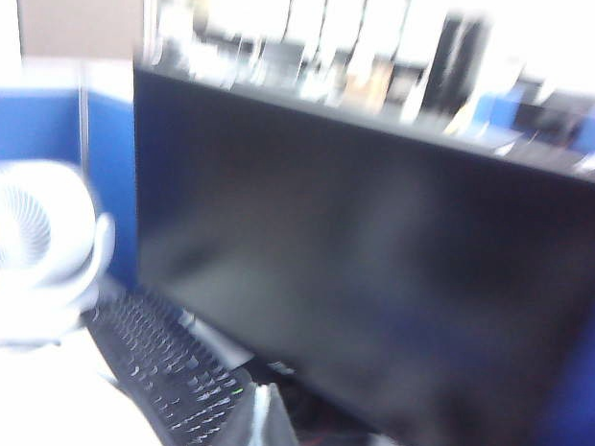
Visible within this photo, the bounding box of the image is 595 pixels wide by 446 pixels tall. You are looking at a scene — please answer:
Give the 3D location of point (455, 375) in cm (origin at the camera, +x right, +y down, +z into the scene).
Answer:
(16.7, 16.1, 46.2)

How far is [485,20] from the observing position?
2.769m

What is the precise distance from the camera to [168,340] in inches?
31.04

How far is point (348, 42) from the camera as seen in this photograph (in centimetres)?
316.3

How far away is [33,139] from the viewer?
91.3 cm

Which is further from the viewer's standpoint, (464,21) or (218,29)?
(218,29)

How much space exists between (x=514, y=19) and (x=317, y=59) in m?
1.324

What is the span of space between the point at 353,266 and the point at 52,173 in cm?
66.1

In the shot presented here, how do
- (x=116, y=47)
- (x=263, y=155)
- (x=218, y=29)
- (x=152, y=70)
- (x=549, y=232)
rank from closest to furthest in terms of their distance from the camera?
(x=549, y=232)
(x=263, y=155)
(x=152, y=70)
(x=116, y=47)
(x=218, y=29)

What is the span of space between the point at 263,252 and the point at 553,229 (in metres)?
0.327

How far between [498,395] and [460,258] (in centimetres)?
15.0

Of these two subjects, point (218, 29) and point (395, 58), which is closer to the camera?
point (395, 58)

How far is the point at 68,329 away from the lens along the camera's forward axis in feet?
2.745

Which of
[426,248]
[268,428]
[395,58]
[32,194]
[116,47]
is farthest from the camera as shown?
[395,58]

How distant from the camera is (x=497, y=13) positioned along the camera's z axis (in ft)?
9.070

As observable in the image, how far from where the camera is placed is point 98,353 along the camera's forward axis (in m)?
0.781

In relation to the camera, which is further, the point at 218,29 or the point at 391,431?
the point at 218,29

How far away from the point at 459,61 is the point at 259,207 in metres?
2.725

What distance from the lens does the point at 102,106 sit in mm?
913

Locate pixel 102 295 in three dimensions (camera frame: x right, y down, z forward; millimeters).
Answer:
(-417, 156, 942)

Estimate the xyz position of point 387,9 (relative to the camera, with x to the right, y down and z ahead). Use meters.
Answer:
(0.620, -1.478, 3.013)

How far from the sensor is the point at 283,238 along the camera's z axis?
537 millimetres

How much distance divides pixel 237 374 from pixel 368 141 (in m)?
0.474
